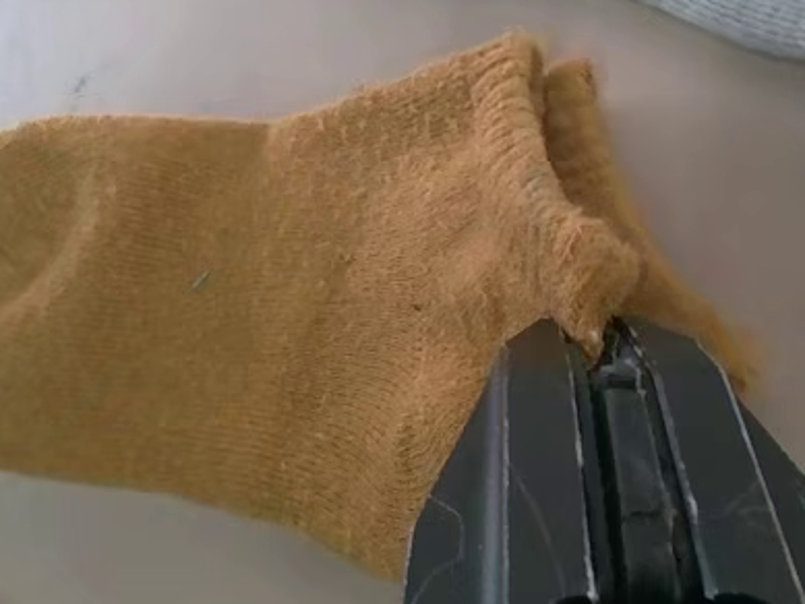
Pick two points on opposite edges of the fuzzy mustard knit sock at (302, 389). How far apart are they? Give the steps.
True size ≈ 7.5 cm
Edge pixels: (255, 122), (331, 546)
Size in the image = √((331 - 255)² + (546 - 122)²) = 431 px
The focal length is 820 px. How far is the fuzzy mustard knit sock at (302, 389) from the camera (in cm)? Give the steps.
Distance = focal length × true size / size in the image = 820 × 7.5 / 431 = 14.3 cm
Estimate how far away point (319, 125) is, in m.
0.143
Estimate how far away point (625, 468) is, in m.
0.067
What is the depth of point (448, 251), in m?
0.124
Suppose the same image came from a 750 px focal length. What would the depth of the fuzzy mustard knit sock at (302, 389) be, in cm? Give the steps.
Distance = focal length × true size / size in the image = 750 × 7.5 / 431 = 13.1 cm
